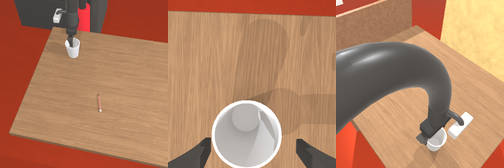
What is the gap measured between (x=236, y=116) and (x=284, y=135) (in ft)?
0.269

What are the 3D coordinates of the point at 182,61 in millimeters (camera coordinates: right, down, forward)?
(-110, -35, 228)

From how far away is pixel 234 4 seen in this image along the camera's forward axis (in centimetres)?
109.4

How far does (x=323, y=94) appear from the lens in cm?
23.9

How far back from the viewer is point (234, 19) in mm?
231

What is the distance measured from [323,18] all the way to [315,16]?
1.3cm

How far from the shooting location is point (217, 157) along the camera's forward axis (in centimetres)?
23.2

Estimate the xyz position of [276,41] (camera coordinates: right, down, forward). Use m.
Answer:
(0.038, -0.067, 0.235)

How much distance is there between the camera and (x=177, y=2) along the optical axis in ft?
3.522

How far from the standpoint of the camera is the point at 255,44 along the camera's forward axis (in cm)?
23.3

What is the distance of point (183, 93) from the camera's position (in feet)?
0.749

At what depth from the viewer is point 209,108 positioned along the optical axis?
0.756 feet

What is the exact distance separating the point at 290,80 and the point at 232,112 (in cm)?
10.4

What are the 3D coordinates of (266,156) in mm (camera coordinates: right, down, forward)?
(15, 77, 157)

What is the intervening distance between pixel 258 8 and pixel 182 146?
3.624 feet

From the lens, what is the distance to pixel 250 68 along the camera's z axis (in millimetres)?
233

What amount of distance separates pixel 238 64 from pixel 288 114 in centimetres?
11.2

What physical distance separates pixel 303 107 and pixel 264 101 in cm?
6.2
